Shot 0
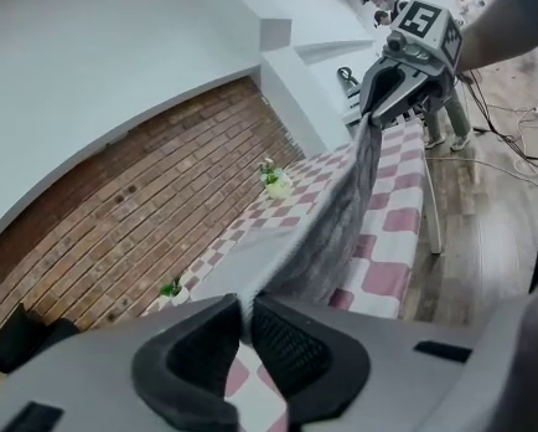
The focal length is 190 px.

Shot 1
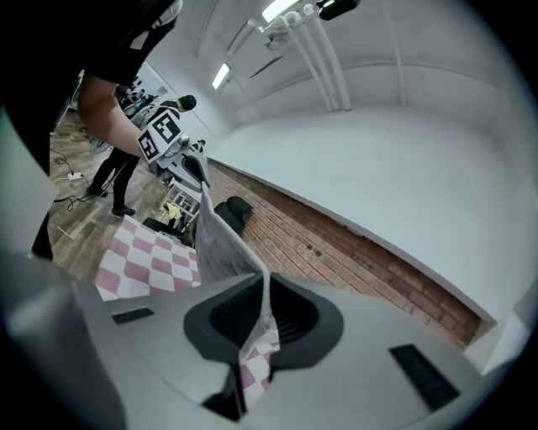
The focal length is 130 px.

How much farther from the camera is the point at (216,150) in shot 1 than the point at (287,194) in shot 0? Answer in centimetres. 249.1 centimeters
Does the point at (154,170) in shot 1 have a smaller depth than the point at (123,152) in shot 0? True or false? true
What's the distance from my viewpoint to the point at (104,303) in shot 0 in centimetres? about 59.0 centimeters
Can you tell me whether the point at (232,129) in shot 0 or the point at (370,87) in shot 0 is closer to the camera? the point at (370,87) in shot 0
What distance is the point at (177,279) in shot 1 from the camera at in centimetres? about 38.8 centimeters
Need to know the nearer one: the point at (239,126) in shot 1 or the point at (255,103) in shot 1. the point at (255,103) in shot 1
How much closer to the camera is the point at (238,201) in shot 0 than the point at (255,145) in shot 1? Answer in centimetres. 84.6 centimeters
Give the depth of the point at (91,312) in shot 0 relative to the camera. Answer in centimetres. about 54.7 centimeters
